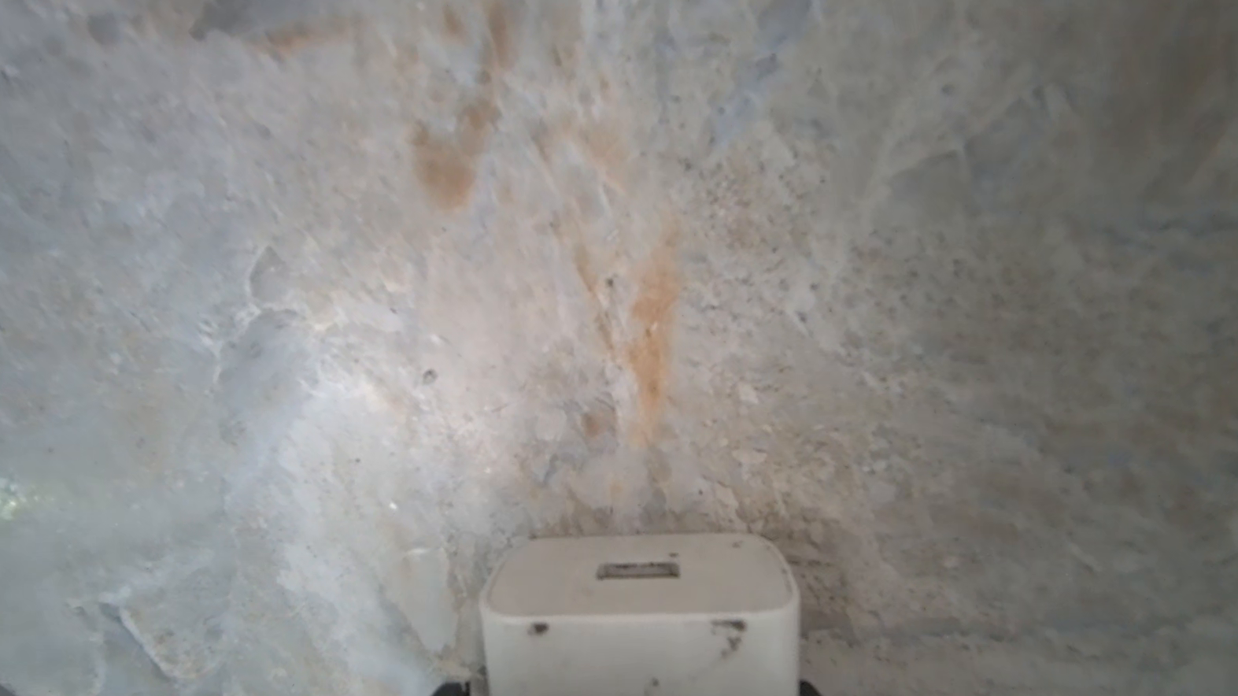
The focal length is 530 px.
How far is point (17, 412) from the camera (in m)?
0.100
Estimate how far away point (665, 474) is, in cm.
9.5
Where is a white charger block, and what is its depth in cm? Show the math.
Location: (638, 683)
Edges: (488, 691), (798, 691)
Apparent size = 798 - 488 = 310 px
Physical size: about 4.4 cm
Distance = focal length * physical size / apparent size = 530 * 4.4 / 310 = 7.5 cm
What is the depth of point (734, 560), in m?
0.084
